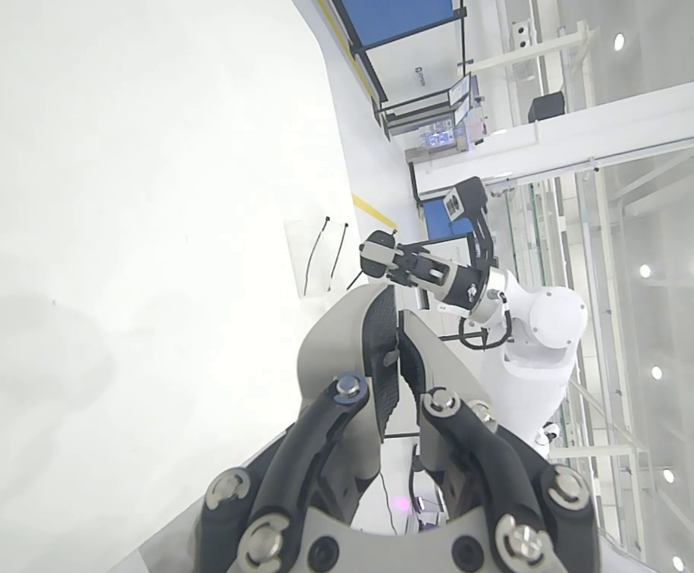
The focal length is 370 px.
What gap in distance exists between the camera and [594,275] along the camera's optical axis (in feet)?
14.823

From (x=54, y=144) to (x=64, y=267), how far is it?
2.60 inches

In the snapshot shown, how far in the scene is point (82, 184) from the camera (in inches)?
8.52

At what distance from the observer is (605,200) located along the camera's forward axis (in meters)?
4.405

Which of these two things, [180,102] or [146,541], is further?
[180,102]

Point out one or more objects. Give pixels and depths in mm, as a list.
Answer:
- sheet (295, 245): 432 mm

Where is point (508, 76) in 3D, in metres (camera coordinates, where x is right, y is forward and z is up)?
(2.288, 4.728, 2.959)

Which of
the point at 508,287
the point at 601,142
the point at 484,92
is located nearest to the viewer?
the point at 508,287

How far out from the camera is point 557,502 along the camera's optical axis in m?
0.060

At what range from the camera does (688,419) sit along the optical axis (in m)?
3.361

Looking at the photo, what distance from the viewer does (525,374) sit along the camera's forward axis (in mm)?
383

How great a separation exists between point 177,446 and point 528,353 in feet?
1.198

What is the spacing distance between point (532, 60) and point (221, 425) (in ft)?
20.017

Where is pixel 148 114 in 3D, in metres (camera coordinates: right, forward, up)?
(-0.136, 0.269, 0.119)

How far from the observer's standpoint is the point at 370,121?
10.419 feet

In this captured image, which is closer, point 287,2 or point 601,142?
point 287,2

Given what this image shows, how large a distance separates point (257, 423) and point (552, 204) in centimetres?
571.5

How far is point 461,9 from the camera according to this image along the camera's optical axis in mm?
2606
